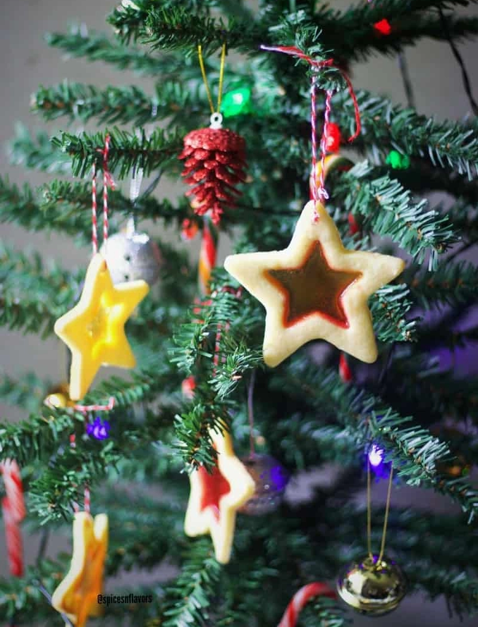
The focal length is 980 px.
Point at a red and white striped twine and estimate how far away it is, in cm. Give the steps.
Pixel: (321, 65)
Endpoints: (312, 58), (316, 220)
Apparent size = sqrt((316 - 312)^2 + (220 - 58)^2) = 162 px
Actual size: about 7.1 cm
Distance = focal length * actual size / apparent size = 980 * 7.1 / 162 = 43.0 cm
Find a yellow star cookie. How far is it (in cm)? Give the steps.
Pixel: (315, 289)
Endpoints: (224, 266), (365, 302)
Apparent size = sqrt((365 - 224)^2 + (302 - 266)^2) = 146 px
Actual size: about 6.4 cm
Distance = focal length * actual size / apparent size = 980 * 6.4 / 146 = 43.0 cm
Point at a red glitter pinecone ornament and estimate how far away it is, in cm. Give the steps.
Pixel: (213, 169)
Endpoints: (213, 223), (215, 114)
Apparent size = sqrt((215 - 213)^2 + (223 - 114)^2) = 109 px
Actual size: about 5.2 cm
Distance = focal length * actual size / apparent size = 980 * 5.2 / 109 = 46.8 cm
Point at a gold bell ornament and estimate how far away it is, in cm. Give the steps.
Pixel: (373, 571)
Endpoints: (370, 615), (372, 448)
Apparent size = sqrt((372 - 370)^2 + (615 - 448)^2) = 167 px
Actual size: about 8.3 cm
Distance = focal length * actual size / apparent size = 980 * 8.3 / 167 = 48.7 cm
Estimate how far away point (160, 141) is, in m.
0.480
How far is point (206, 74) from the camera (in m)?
0.544
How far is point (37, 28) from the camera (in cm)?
72.6
